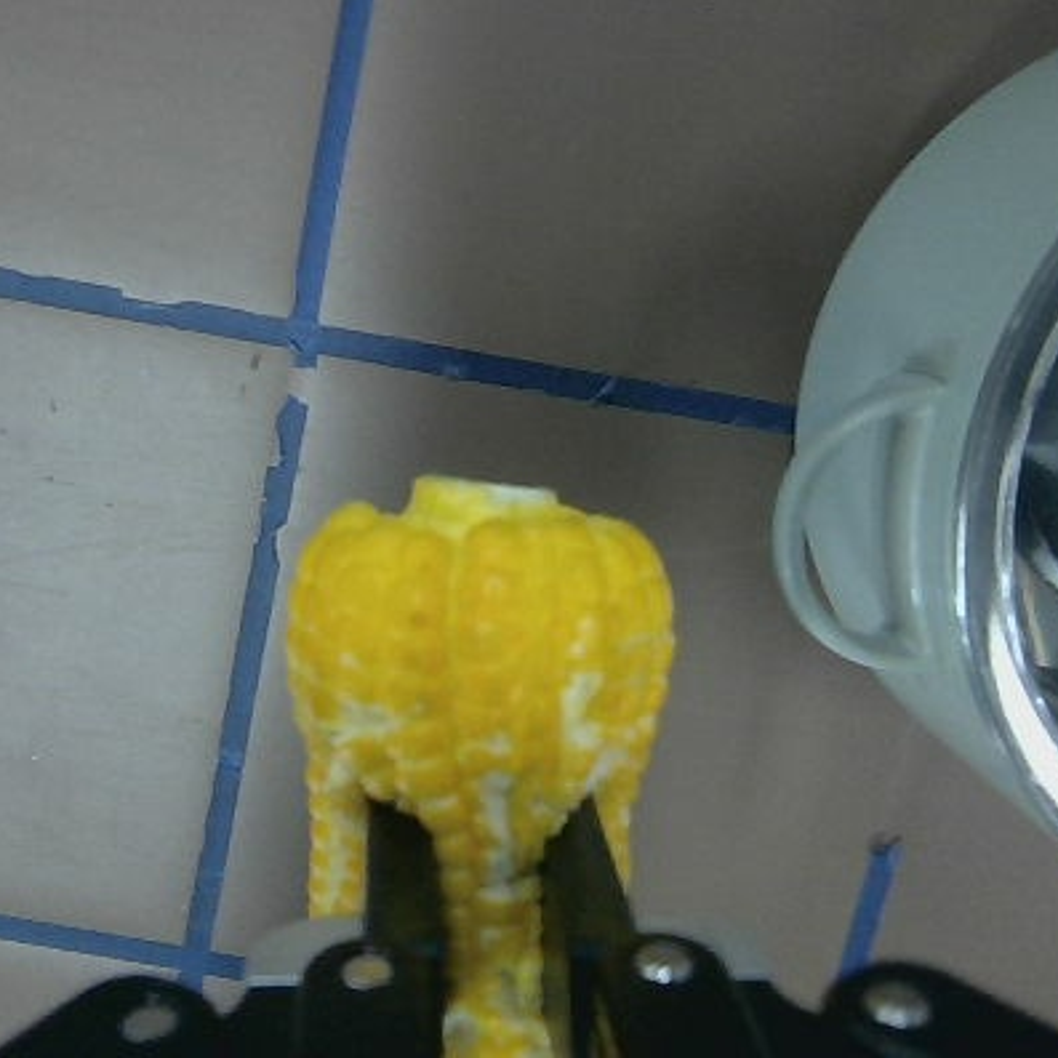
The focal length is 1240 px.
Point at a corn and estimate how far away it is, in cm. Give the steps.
Position in the image: (483, 643)
Edges: (308, 748), (636, 792)
Apparent size = √((636 − 308)² + (792 − 748)²) = 331 px
Real size ≈ 4.0 cm
Distance = focal length × real size ÷ apparent size = 1240 × 4.0 ÷ 331 = 15.0 cm
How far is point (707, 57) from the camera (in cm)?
39.4
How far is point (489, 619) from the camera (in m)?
0.14
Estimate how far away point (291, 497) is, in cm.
42.6
